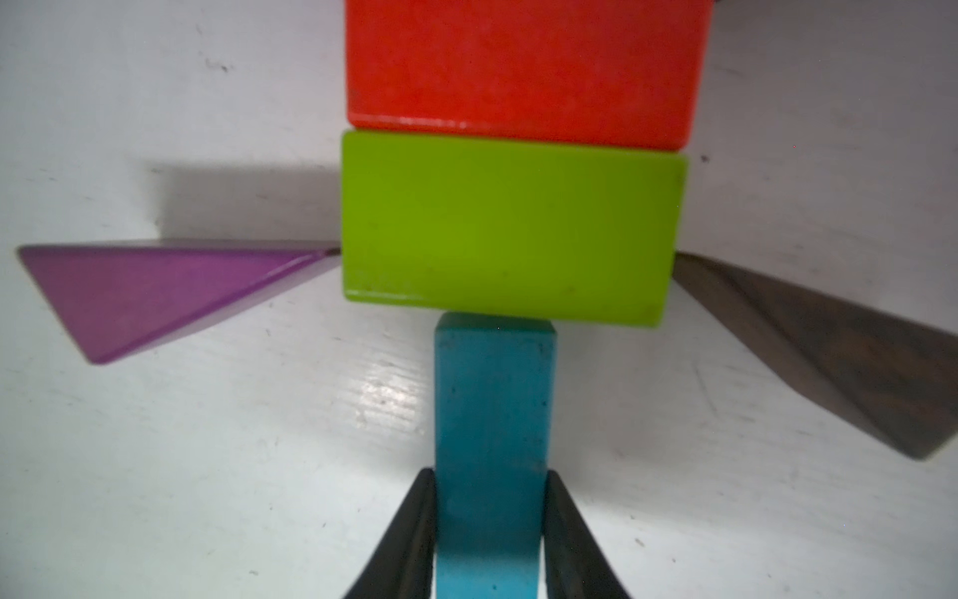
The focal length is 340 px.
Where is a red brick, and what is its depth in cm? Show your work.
Location: (524, 67)
Edges: (346, 75), (700, 75)
Size in the image = 700 - 346 = 354 px
Actual size ≈ 5.9 cm
Distance from the camera = focal length * actual size / size in the image = 340 * 5.9 / 354 = 5.7 cm
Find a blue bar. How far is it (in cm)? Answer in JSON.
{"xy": [492, 415], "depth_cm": 7.9}
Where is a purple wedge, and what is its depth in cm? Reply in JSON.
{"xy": [145, 296], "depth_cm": 7.2}
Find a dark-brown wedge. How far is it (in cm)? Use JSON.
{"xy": [829, 352], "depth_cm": 6.3}
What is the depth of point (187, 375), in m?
0.100
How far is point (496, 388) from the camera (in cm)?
7.8
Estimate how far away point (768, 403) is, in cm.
9.5
